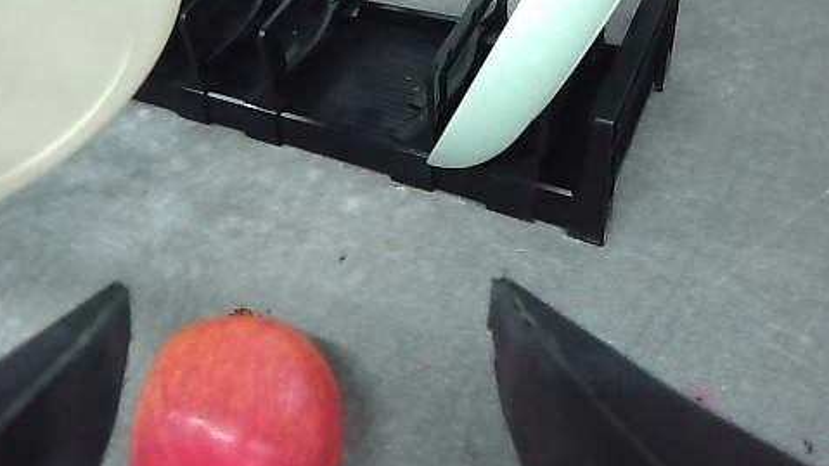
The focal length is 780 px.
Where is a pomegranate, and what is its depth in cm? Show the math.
Pixel: (236, 432)
Edges: (134, 423), (341, 423)
Apparent span = 341 - 134 = 207 px
Actual span: about 7.2 cm
Depth = focal length * actual span / apparent span = 780 * 7.2 / 207 = 27.1 cm
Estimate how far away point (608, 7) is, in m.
0.267
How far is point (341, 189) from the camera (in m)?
0.407
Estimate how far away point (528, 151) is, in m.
0.356
